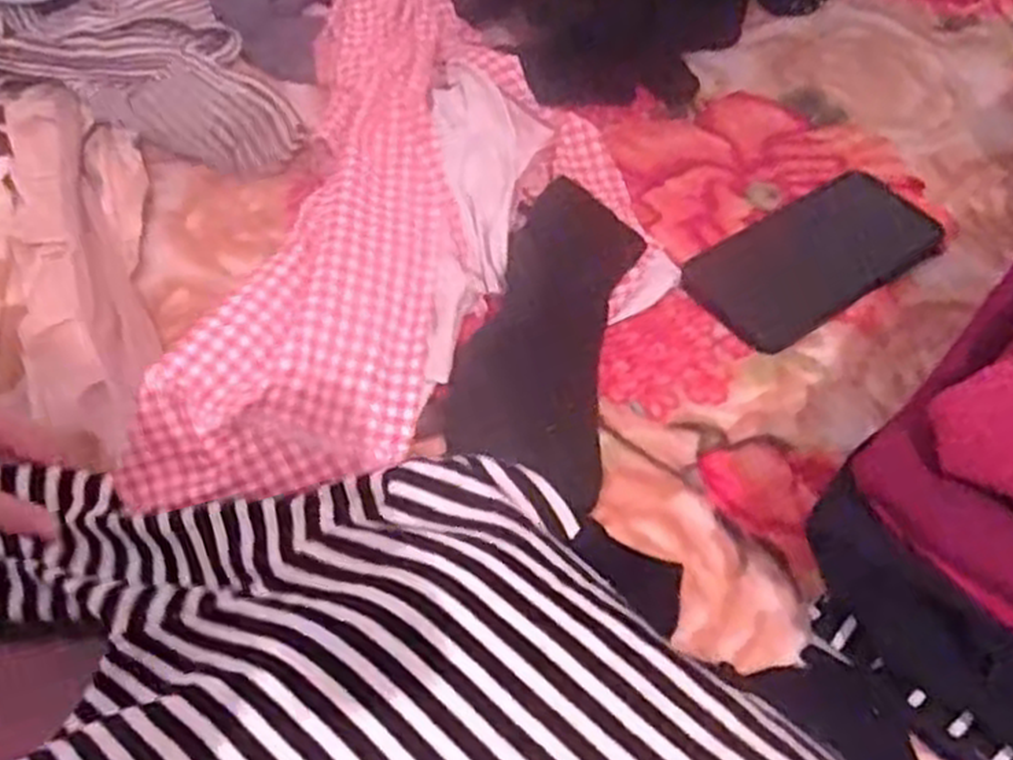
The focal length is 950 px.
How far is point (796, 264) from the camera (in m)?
0.584
